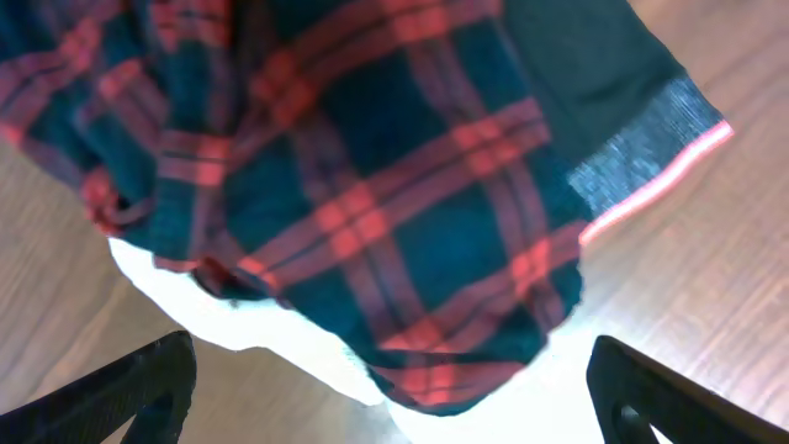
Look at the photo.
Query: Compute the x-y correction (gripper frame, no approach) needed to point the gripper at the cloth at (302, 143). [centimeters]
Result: To center the cloth at (302, 143) on the tool axis, the gripper moves 4.5 cm to the left and 2.3 cm up.
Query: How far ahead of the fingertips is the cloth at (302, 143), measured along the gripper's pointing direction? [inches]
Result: 4.9 in forward.
